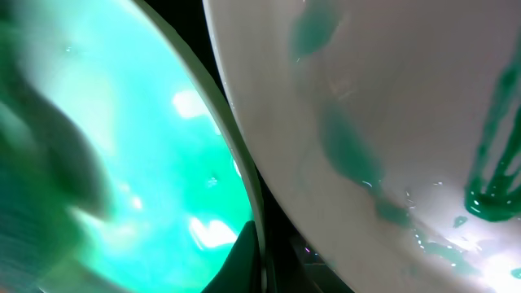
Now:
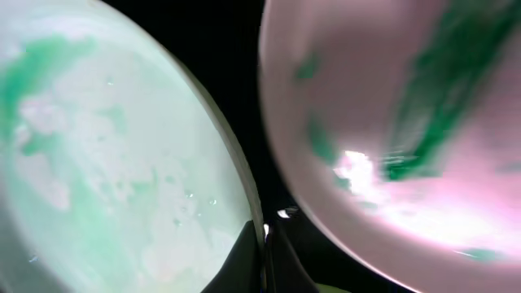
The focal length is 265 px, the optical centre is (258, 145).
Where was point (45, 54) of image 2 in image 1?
out of view
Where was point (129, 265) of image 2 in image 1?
out of view
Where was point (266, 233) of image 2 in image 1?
on the gripper
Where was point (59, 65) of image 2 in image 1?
out of view
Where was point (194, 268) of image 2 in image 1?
out of view
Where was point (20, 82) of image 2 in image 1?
out of view
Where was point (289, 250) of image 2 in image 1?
on the gripper
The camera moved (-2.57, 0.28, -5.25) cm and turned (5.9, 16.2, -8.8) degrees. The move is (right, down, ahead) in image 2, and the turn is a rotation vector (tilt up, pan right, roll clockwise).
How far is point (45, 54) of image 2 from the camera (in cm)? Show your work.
Same point in image 1: out of view, so can't triangulate
Depth ≈ 11.1 cm
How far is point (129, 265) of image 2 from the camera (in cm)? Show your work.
Same point in image 1: out of view, so can't triangulate
Depth ≈ 13.3 cm
